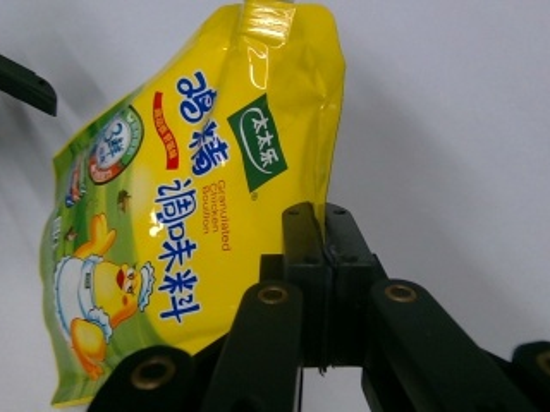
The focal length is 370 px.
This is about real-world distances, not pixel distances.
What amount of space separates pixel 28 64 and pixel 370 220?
0.268m

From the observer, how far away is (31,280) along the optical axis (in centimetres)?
22.4

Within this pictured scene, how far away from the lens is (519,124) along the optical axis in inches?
7.43

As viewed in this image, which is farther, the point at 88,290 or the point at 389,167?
the point at 389,167

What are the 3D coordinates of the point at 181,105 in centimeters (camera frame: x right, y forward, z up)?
(-4.1, 16.3, 4.4)

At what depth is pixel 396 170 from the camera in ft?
0.642

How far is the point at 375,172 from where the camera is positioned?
0.650 feet

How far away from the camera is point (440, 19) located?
0.215 metres

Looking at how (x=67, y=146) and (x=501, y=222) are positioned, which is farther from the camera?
(x=67, y=146)

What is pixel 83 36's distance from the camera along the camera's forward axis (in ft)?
0.887

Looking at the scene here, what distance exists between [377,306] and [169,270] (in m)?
0.100

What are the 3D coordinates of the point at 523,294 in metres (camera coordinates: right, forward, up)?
(0.113, 0.167, -0.040)

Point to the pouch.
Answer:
(176, 213)

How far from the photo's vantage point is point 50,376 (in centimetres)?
20.5

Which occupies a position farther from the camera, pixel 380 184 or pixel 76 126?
pixel 76 126

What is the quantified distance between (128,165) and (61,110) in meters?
0.124

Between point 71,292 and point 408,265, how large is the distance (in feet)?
0.539

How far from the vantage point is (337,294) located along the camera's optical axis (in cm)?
8.1
